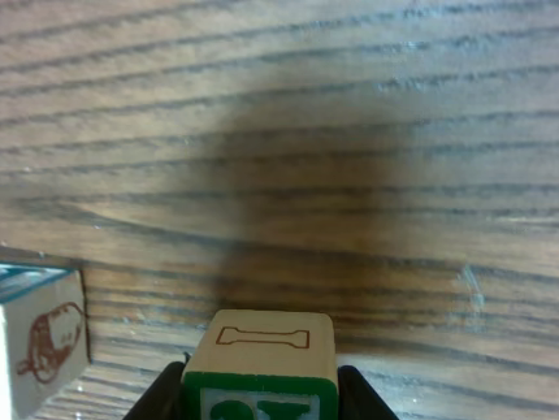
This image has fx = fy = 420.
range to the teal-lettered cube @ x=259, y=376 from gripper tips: 0.020 m
